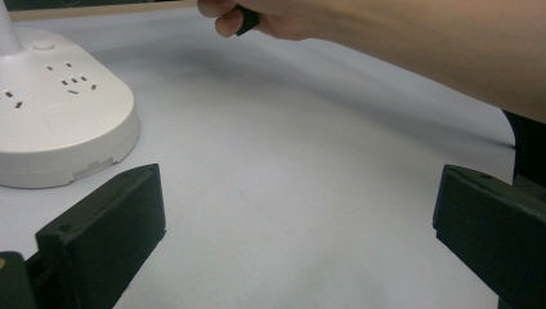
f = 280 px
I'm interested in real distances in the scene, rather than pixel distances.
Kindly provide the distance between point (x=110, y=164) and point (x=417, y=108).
34.1 centimeters

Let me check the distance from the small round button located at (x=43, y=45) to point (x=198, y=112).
13.6 centimeters

